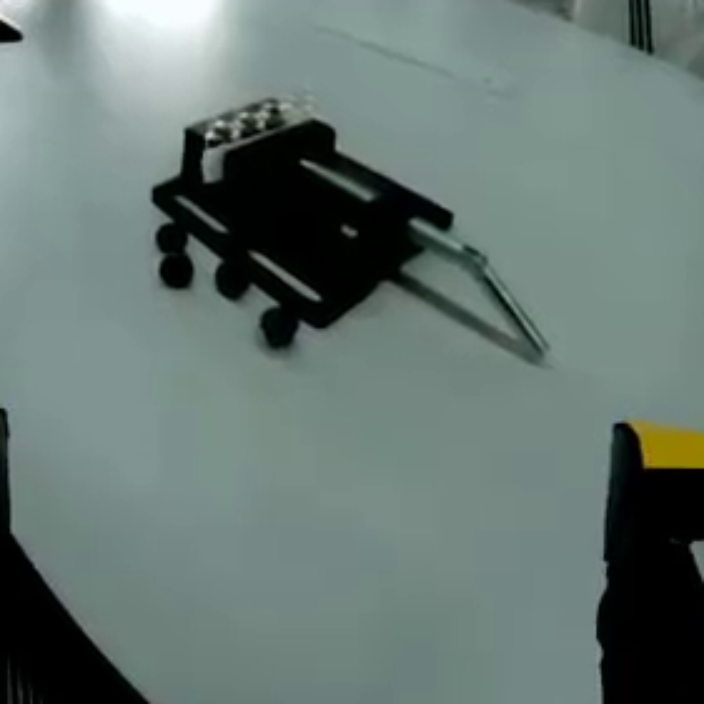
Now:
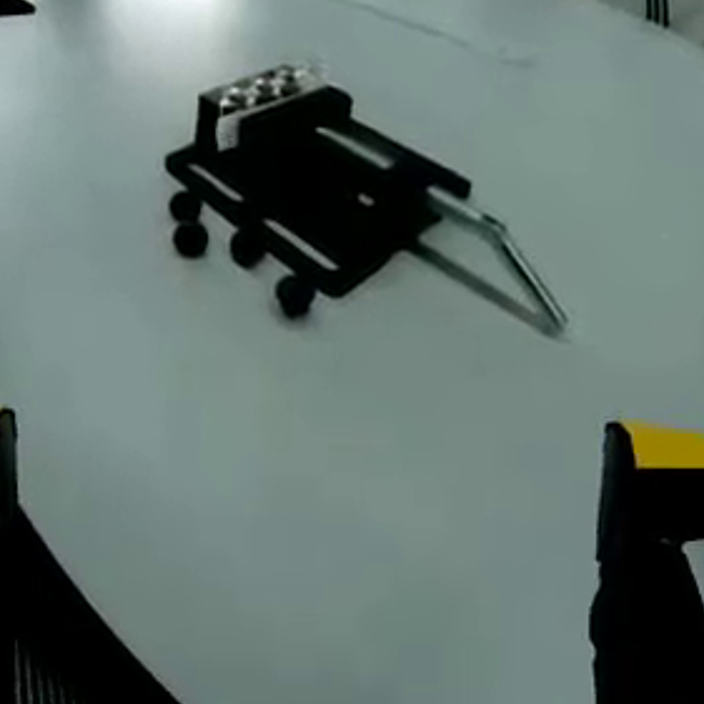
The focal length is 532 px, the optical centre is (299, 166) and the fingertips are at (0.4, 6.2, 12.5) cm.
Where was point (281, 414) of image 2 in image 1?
[267, 441]
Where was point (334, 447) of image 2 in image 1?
[319, 472]
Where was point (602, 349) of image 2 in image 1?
[585, 372]
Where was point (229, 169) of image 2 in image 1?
[214, 201]
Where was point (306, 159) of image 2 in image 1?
[290, 191]
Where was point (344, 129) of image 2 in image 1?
[327, 161]
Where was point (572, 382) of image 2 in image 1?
[558, 404]
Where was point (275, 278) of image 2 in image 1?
[260, 309]
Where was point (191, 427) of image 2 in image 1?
[178, 453]
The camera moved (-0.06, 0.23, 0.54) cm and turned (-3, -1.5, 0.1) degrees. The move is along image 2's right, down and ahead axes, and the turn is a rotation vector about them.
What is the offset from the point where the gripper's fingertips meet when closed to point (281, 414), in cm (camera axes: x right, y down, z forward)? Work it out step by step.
In image 1: (267, 441)
Lens distortion: too large to triangulate
Estimated depth ≈ 20.3 cm
Right of the camera ≈ -0.7 cm
Down from the camera ≈ 10.3 cm
From the fingertips = (right, down, depth) − fingertips = (-0.7, 10.3, 20.3) − (0.4, 6.2, 12.5) = (-1.1, 4.1, 7.8) cm
Is that point where the fingertips would close? no
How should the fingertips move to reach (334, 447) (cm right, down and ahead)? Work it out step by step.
In image 1: (319, 472)
Lens distortion: too large to triangulate
Estimated depth ≈ 19.2 cm
Right of the camera ≈ 1.4 cm
Down from the camera ≈ 11.3 cm
From the fingertips = (right, down, depth) − fingertips = (1.4, 11.3, 19.2) − (0.4, 6.2, 12.5) = (1.0, 5.1, 6.7) cm
Is that point where the fingertips would close? no
